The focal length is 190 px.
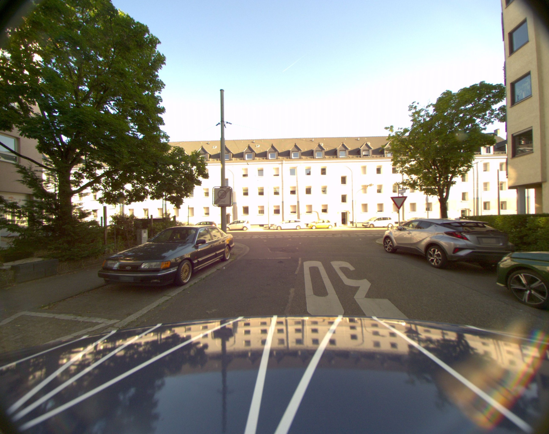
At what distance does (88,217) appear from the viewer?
5.73 meters

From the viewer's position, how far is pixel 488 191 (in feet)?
101

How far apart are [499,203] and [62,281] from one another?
49.4 metres

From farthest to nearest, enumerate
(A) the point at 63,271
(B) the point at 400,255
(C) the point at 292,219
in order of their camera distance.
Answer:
(C) the point at 292,219
(B) the point at 400,255
(A) the point at 63,271

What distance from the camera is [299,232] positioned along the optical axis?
889 inches

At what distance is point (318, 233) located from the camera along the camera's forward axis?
20.3m

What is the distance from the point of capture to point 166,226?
32.5 ft

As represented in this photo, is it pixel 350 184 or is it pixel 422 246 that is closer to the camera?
pixel 422 246

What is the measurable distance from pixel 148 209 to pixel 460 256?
3751 centimetres

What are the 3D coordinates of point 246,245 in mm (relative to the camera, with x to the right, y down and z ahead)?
(-1909, 1702, 12627)

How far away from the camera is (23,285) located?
4.62m

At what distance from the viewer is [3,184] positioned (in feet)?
33.0

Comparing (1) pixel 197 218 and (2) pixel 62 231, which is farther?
(1) pixel 197 218

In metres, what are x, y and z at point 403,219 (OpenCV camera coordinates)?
(20.55, -0.04, 30.98)

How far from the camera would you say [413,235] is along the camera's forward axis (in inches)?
271

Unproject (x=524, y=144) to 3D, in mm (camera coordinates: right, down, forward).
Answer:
(14674, -4385, 11375)

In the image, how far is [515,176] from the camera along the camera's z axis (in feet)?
32.8

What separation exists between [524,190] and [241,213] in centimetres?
2837

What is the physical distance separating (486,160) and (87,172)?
4863cm

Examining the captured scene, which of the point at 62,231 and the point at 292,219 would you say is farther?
the point at 292,219

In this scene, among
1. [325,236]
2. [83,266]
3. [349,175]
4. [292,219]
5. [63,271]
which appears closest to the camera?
[63,271]

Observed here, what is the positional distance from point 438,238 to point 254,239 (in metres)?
11.8

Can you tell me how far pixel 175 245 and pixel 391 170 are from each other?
34.4 meters
